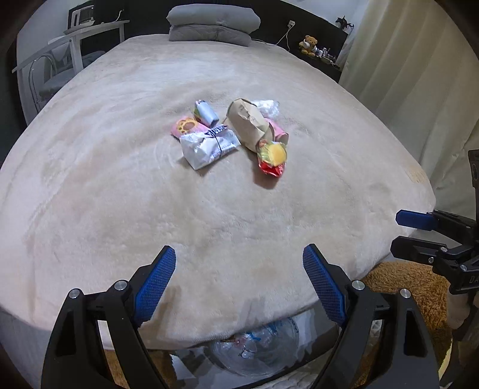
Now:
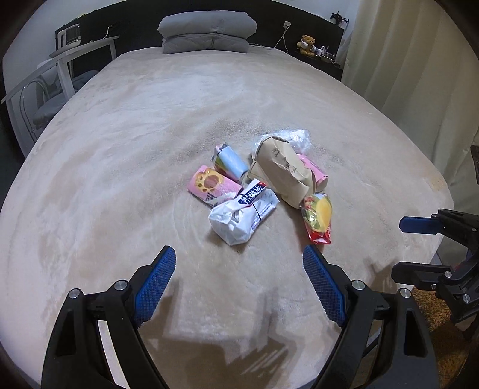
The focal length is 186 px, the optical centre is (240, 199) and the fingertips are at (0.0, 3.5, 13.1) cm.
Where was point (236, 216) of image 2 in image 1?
[200, 141]
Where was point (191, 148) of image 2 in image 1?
[178, 106]
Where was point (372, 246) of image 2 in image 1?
[329, 197]
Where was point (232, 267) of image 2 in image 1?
[193, 185]
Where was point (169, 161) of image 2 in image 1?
[160, 114]
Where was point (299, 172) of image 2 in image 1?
[257, 121]
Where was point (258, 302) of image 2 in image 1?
[210, 215]
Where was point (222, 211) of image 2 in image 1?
[190, 138]
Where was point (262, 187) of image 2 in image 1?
[224, 127]
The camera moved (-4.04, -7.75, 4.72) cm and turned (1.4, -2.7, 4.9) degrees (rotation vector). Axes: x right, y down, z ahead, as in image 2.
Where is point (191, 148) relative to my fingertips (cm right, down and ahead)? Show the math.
In image 1: (178, 106)
Lens distortion: too large to triangulate
Depth ~ 25.7 cm
Right of the camera ~ -7.2 cm
Down from the camera ~ -7.5 cm
Offset = (right, down, depth) - fingertips = (-7.2, -7.5, 25.7) - (0.0, 3.5, 13.1) = (-7.2, -11.0, 12.6) cm
Between the fingers? no
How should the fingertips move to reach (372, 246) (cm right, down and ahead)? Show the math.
In image 1: (329, 197)
Lens distortion: too large to triangulate
Depth ~ 21.4 cm
Right of the camera ~ 19.2 cm
Down from the camera ~ 6.8 cm
Offset = (right, down, depth) - fingertips = (19.2, 6.8, 21.4) - (0.0, 3.5, 13.1) = (19.2, 3.3, 8.3) cm
Between the fingers? no
